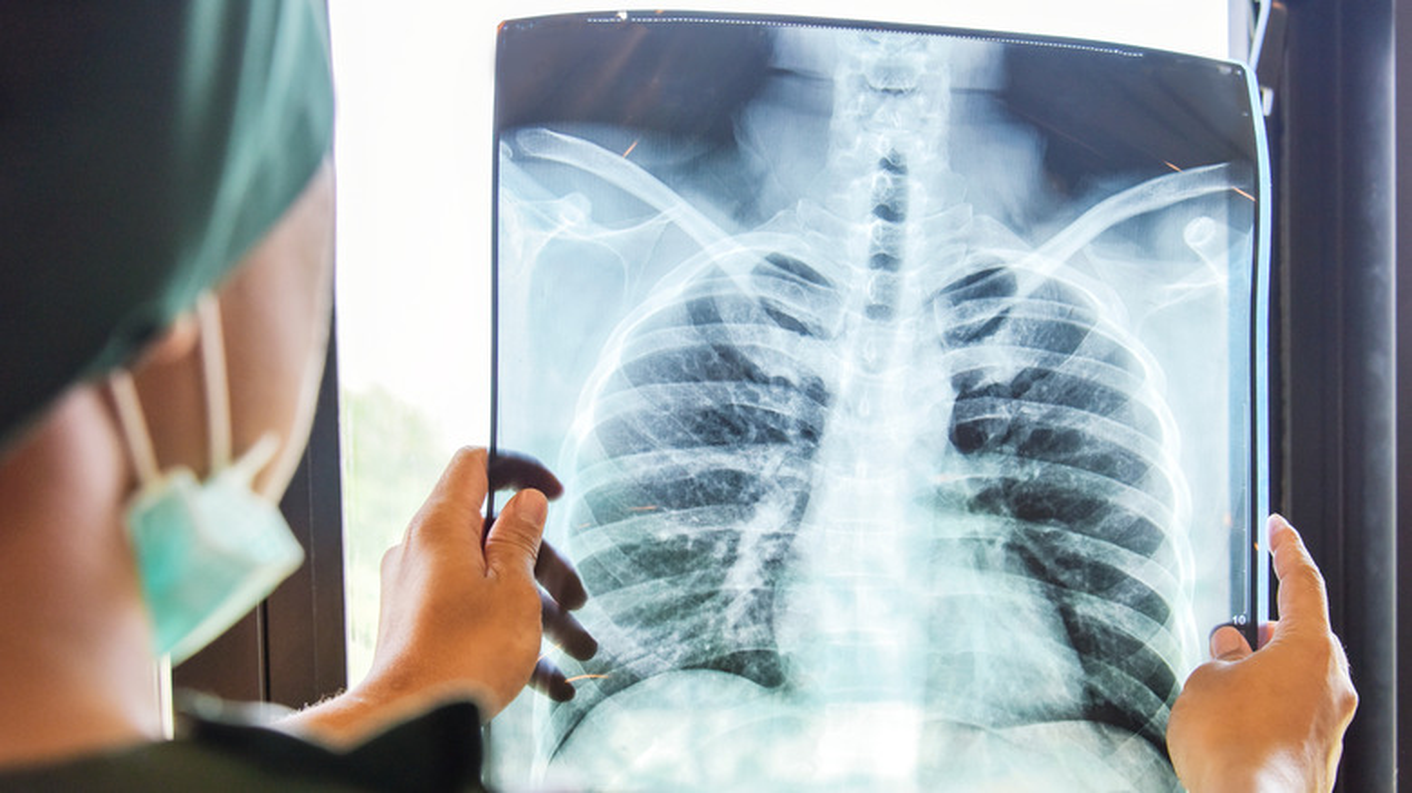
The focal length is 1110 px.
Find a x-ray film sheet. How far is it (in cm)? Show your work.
Location: (877, 393)
Edge pixels: (730, 19), (1029, 784)
Apparent size = √((1029 - 730)² + (784 - 19)²) = 821 px
Physical size ≈ 37.5 cm
Distance = focal length · physical size / apparent size = 1110 · 37.5 / 821 = 50.7 cm
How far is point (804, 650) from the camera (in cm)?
50.4
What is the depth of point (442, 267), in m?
0.58
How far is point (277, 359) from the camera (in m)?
0.28
